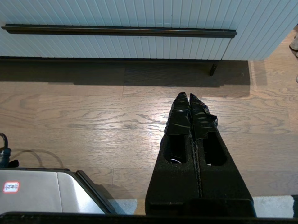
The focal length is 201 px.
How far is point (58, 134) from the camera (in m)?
0.710
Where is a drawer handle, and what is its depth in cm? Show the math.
Pixel: (119, 30)
Edge pixels: (2, 28), (236, 33)
Span in pixels = √((236 − 2)² + (33 − 28)²) = 234 px
Actual span ≈ 59.7 cm
Depth = focal length × actual span / span in pixels = 201 × 59.7 / 234 = 51.3 cm
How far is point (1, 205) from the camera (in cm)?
41.9
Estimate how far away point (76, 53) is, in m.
0.638
